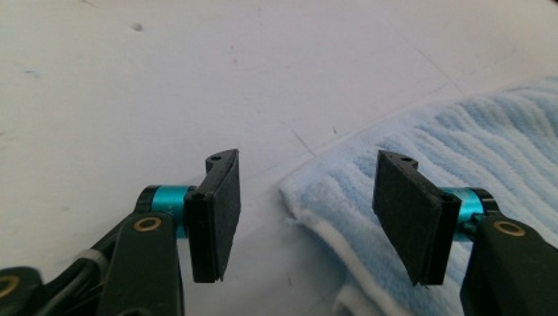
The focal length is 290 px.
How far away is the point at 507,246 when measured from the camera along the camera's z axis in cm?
6.0

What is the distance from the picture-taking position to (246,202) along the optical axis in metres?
0.123

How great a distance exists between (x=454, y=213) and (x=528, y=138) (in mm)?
164

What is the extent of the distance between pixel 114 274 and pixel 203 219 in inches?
0.87

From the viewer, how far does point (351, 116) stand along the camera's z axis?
168mm

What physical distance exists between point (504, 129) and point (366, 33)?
118 millimetres

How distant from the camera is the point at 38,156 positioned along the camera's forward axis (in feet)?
0.368

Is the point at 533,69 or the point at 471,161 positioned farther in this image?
the point at 533,69

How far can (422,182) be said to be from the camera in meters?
0.078

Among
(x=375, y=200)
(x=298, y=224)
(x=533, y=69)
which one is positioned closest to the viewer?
(x=375, y=200)

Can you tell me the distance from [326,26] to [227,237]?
0.188 meters

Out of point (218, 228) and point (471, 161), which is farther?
point (471, 161)

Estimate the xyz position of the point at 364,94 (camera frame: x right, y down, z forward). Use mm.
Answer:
(55, -41, 182)

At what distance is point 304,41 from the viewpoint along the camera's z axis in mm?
198

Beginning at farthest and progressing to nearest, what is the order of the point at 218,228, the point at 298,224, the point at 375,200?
1. the point at 298,224
2. the point at 375,200
3. the point at 218,228

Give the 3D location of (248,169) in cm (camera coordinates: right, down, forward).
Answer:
(-1.4, 0.5, 13.2)

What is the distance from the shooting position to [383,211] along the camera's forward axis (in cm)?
9.3

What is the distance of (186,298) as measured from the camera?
3.84 inches

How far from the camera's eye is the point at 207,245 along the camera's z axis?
0.071 metres

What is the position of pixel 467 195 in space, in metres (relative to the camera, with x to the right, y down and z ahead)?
(0.051, 0.010, 0.077)

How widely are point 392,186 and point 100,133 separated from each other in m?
0.119

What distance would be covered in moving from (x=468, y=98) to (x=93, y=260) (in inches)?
8.63

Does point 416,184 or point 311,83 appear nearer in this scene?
point 416,184
